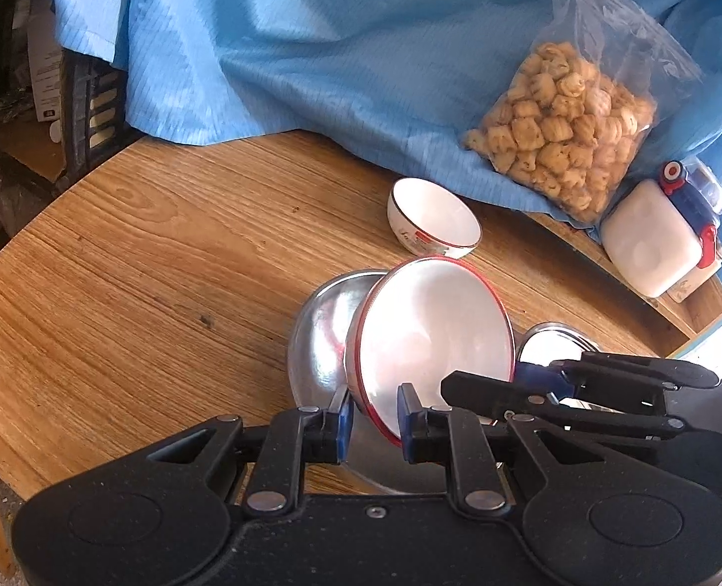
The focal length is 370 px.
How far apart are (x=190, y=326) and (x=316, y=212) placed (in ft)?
0.481

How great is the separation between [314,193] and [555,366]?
237mm

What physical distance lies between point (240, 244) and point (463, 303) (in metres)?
0.157

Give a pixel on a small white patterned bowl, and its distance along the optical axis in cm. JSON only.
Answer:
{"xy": [431, 218], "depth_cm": 33.0}

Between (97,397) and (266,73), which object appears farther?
(266,73)

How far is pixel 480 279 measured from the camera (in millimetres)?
167

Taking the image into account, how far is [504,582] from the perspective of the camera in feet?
0.127

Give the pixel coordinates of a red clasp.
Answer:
(708, 247)

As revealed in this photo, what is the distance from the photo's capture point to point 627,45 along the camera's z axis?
0.234 metres

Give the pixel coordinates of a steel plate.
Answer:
[320, 336]

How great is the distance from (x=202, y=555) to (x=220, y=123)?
352mm

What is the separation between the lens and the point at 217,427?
0.289 ft

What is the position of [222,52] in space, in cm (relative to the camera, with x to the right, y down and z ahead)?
(-13.6, -23.4, 28.9)

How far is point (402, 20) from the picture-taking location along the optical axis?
296 millimetres

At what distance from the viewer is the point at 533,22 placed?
0.279 m

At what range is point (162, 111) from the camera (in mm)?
246

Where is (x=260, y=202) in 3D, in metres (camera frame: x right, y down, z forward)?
(-0.080, -0.072, 0.283)

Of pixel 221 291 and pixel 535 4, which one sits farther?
pixel 535 4

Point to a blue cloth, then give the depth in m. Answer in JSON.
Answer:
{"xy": [347, 50], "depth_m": 0.322}

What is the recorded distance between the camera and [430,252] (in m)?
0.290

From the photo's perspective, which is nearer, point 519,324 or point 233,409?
point 233,409
